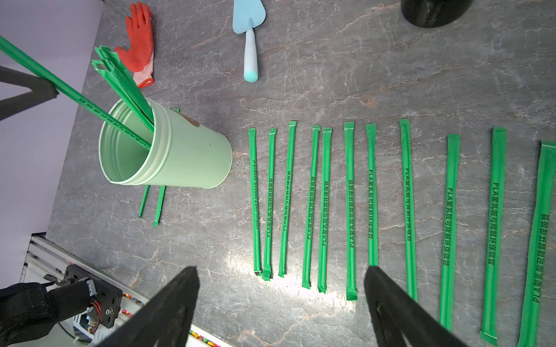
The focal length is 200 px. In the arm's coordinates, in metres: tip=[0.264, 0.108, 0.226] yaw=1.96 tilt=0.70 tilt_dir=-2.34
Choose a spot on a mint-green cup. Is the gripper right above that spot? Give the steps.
Mint-green cup: pixel (188, 158)
Where the gripper would land: (325, 229)
Error right in the picture ≈ -0.174 m
Error up in the picture ≈ 0.093 m
Picture right, in the arm's axes = (cos(yaw), sin(yaw)) = (cos(1.96), sin(1.96)) = (-0.379, 0.925)
Picture up, in the arm's axes = (-sin(yaw), cos(yaw)) = (-0.925, -0.379)
Move = error right × picture right + error up × picture up = -0.174 × (-0.379, 0.925) + 0.093 × (-0.925, -0.379) = (-0.020, -0.196) m
New position = tip + move = (0.264, 0.108) + (-0.020, -0.196) = (0.244, -0.088) m
Length of the move = √((-0.020)² + (-0.196)²) = 0.197 m
Lined up (within 0.02 m)? 0.197 ≥ 0.02, so no
